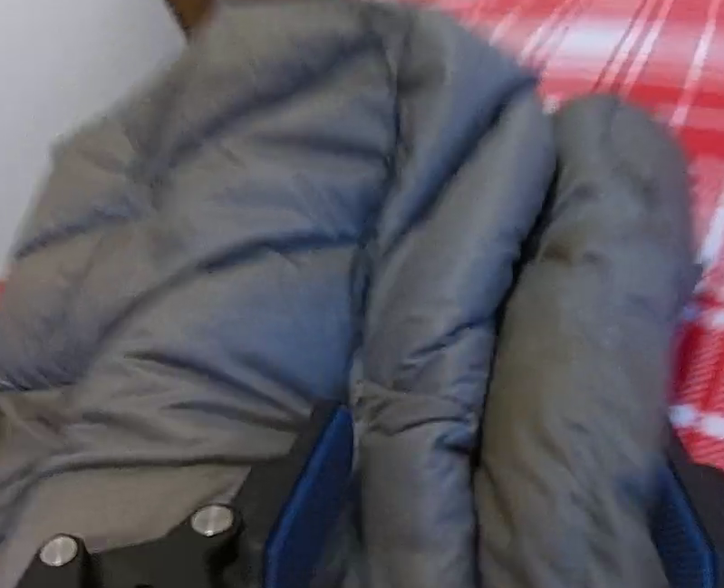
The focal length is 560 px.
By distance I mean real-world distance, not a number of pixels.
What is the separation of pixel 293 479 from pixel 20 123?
1847 millimetres

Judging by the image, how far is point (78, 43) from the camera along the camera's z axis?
1519 mm

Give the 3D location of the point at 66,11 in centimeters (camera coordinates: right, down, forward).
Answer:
(-101.2, -87.9, 145.4)

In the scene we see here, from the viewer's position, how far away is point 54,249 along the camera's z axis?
0.25 meters

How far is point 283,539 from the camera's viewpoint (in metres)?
0.08

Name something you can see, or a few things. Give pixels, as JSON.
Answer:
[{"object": "jacket", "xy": [226, 216]}]

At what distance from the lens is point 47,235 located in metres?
0.25

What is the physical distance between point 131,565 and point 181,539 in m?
0.01

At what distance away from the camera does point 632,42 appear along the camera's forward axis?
0.29 metres

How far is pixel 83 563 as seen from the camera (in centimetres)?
7.3

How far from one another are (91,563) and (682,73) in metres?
0.32

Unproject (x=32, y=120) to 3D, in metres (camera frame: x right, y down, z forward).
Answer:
(-1.087, -0.524, 1.493)

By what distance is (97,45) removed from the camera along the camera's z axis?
156.5 cm

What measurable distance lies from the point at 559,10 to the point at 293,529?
1.358ft

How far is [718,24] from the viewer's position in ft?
0.88
